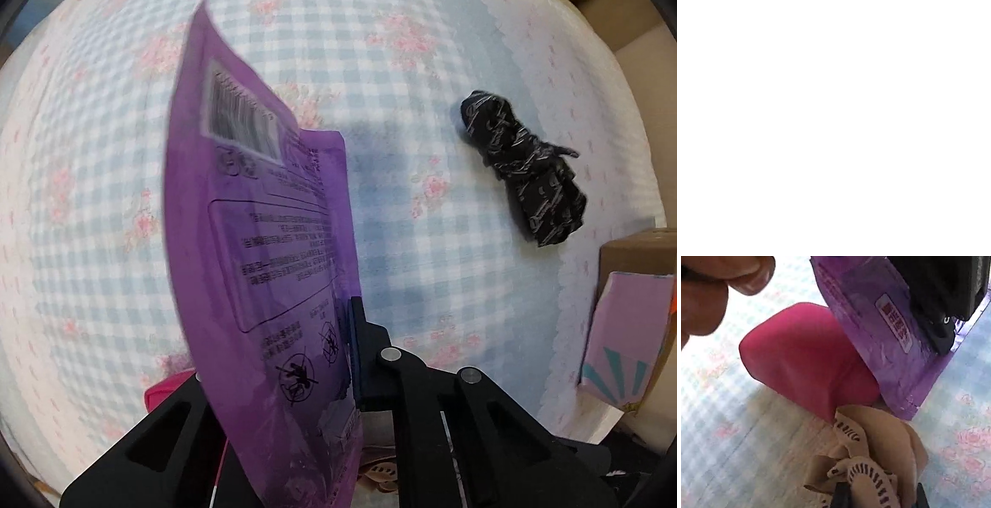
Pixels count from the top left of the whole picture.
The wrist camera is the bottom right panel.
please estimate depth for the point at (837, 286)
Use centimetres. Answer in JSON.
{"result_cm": 10.9}

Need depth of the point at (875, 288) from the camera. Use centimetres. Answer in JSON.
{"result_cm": 11.8}

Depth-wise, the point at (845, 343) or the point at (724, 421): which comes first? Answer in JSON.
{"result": "point at (845, 343)"}

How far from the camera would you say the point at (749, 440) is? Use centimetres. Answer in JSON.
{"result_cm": 18.0}

